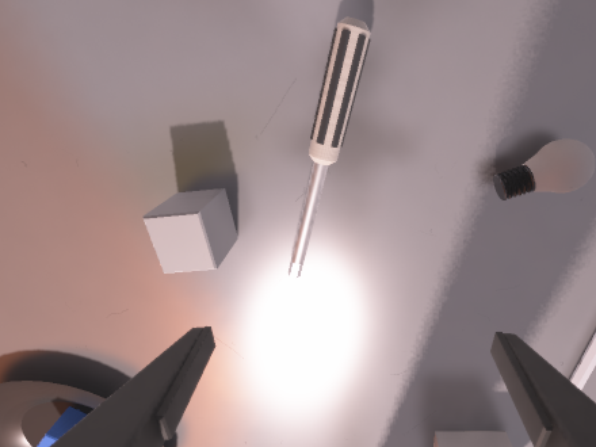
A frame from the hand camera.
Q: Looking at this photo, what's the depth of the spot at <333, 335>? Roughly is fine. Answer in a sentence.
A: It's 22 centimeters away.
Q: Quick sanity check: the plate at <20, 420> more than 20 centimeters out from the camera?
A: Yes
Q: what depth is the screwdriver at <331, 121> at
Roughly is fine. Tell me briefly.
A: 15 centimeters.
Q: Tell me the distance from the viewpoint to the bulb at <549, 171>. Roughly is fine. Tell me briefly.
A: Estimated at 14 centimeters.
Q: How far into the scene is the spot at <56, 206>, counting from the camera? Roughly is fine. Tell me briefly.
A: About 21 centimeters from the camera.
